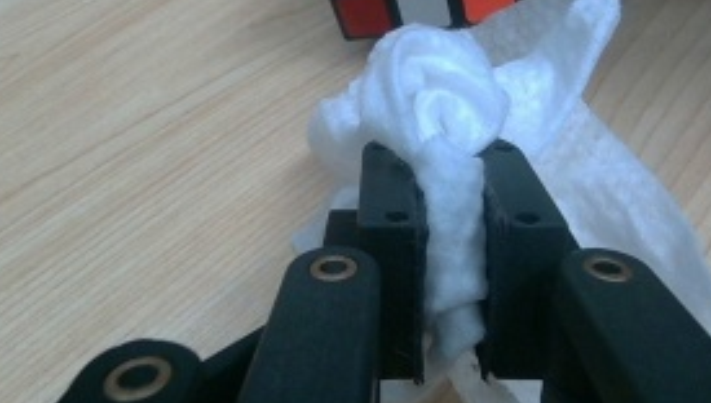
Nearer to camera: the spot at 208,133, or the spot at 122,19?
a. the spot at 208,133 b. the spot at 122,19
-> a
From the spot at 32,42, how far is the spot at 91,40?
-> 23 mm.
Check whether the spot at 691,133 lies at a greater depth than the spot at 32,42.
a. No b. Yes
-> a
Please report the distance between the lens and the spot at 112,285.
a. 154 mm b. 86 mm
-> a
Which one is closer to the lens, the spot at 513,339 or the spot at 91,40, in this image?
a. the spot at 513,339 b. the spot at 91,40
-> a
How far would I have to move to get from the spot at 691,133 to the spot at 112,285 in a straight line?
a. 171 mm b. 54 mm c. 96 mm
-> a
